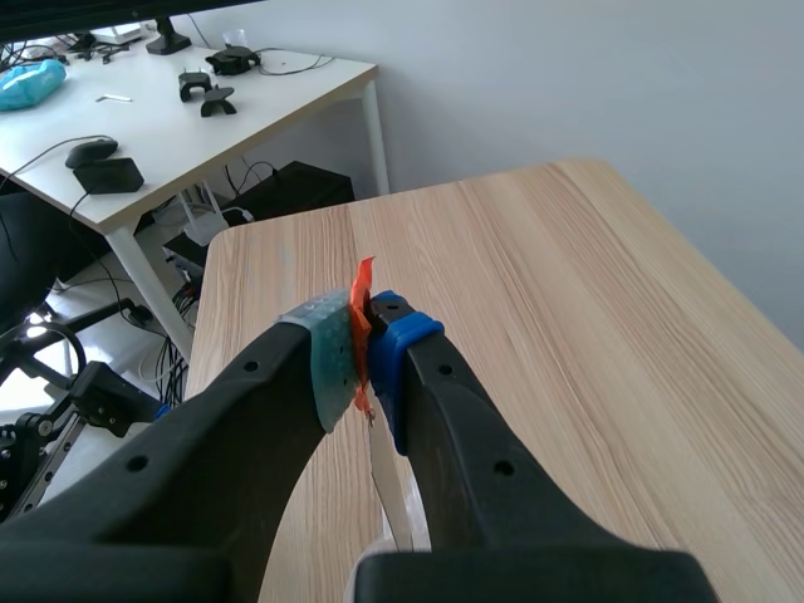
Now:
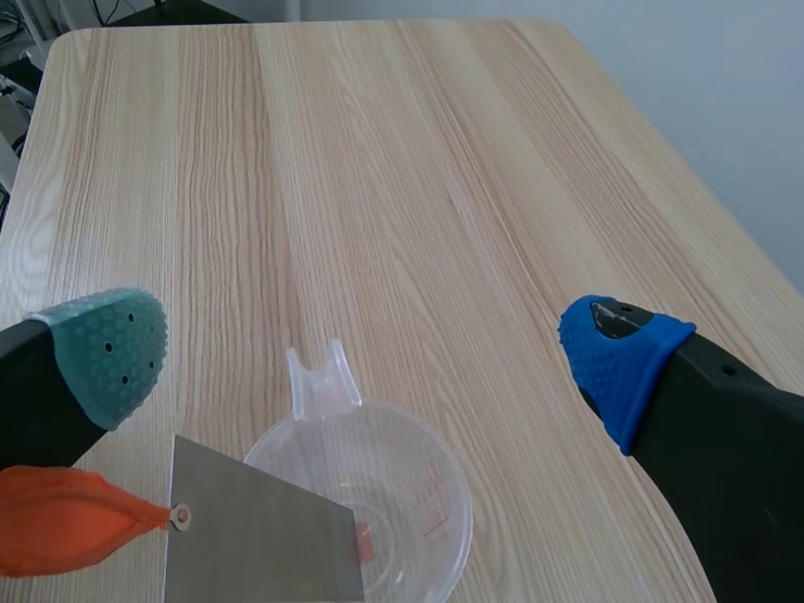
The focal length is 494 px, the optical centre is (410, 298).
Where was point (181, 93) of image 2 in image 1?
[298, 271]
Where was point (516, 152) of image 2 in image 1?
[565, 288]
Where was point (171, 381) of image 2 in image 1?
[301, 506]
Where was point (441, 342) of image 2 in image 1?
hidden
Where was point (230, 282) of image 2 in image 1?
[340, 424]
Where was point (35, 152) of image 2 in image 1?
[203, 331]
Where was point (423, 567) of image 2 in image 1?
out of view
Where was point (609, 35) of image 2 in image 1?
[654, 153]
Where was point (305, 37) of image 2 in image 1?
[387, 208]
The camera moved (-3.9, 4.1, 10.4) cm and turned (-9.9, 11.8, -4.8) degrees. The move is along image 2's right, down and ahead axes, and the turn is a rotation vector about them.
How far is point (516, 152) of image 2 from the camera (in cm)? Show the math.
In image 1: (565, 288)
Lens distortion: small
Corrected for the turn = (565, 288) rotated by (9.9, -11.8, 4.8) degrees = (464, 212)
Shift in y = 212 - 152 = 60 px
Pixels from centre = 212 - 298 = -86 px
Depth = (focal length * move down - pixels from centre * move ahead) / shift = (494 * 4.1 - (-86) * 10.4) / 60 = (2025.4 - (-894.4)) / 60 = 2919.8 / 60 = 48.7 cm
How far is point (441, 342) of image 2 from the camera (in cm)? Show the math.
In image 1: hidden, so can't triangulate
Depth by eye ~ 34.5 cm
